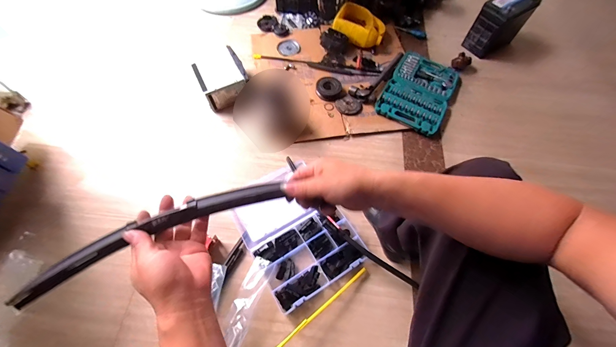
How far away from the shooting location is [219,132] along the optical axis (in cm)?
109.2

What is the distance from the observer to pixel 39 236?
0.890m

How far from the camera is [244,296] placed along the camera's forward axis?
0.758 meters

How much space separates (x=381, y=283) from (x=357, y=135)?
0.531 metres

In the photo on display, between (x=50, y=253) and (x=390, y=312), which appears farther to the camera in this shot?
(x=50, y=253)

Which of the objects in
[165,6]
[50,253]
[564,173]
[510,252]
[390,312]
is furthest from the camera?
[165,6]

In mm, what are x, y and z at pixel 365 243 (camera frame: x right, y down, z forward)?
(179, 218, 847)

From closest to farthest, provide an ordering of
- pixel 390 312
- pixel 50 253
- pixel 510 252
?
pixel 510 252 < pixel 390 312 < pixel 50 253

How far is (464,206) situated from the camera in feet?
1.079

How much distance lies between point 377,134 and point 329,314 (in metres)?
0.646

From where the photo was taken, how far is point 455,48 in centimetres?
137.4

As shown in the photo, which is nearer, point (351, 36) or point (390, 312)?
point (390, 312)

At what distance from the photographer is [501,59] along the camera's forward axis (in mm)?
1355

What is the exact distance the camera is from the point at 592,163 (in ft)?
3.564

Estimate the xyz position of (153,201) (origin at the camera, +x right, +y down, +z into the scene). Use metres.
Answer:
(-0.539, 0.096, 0.953)

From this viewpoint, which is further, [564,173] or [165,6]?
[165,6]

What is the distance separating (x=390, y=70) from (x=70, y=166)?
1.319m

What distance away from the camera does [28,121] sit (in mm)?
1115

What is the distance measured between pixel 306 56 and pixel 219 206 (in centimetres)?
103.8

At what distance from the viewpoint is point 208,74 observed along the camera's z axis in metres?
1.044

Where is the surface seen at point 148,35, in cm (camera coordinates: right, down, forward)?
(-83.4, -72.3, 142.8)

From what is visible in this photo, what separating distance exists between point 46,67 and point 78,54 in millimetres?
156

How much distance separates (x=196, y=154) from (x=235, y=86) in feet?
0.990
